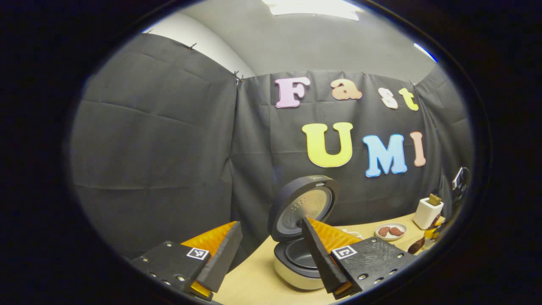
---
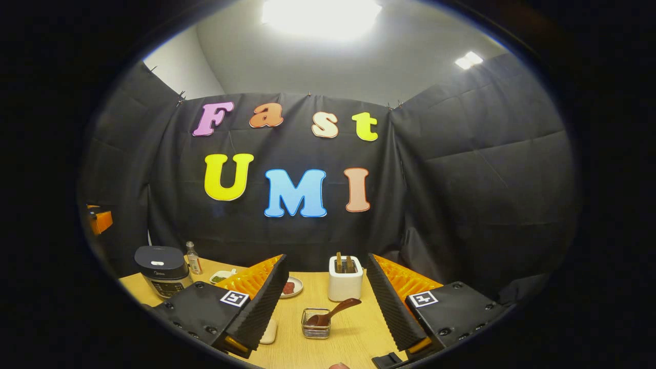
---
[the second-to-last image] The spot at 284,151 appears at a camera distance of 36 inches.
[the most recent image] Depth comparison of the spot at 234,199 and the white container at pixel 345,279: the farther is the spot at 234,199.
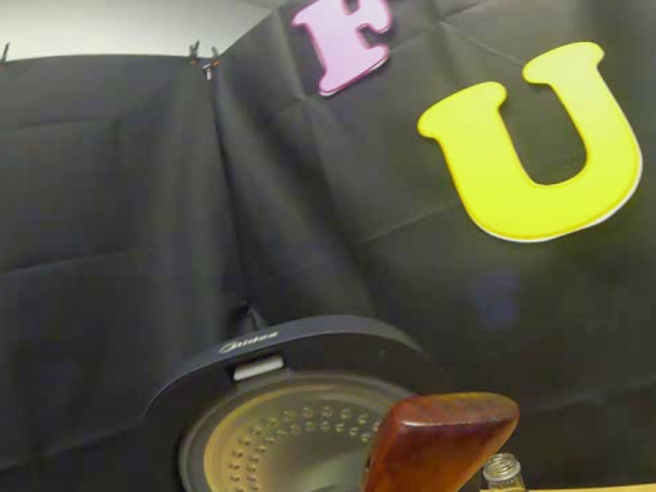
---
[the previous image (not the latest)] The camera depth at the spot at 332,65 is 72 inches.
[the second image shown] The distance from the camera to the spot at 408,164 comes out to 41 inches.
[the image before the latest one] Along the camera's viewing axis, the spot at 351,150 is 45 inches out.
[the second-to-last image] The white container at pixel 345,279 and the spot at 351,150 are 37 inches apart.
